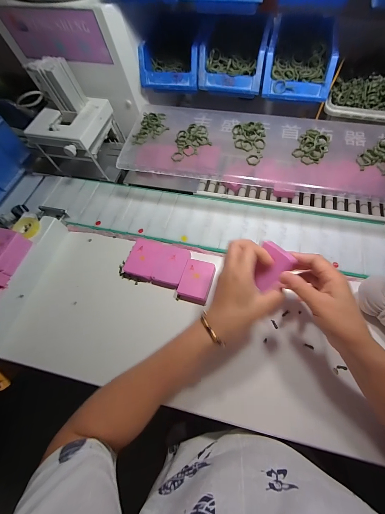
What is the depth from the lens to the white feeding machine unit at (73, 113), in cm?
48.2
